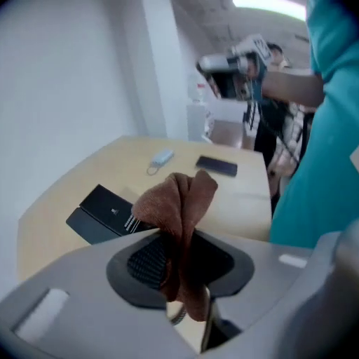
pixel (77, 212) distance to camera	0.153m
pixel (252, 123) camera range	2.487m
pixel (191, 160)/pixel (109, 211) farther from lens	Pixel (191, 160)
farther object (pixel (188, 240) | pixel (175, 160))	Pixel (175, 160)
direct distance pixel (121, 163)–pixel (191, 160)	0.313m
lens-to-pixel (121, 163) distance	0.441m
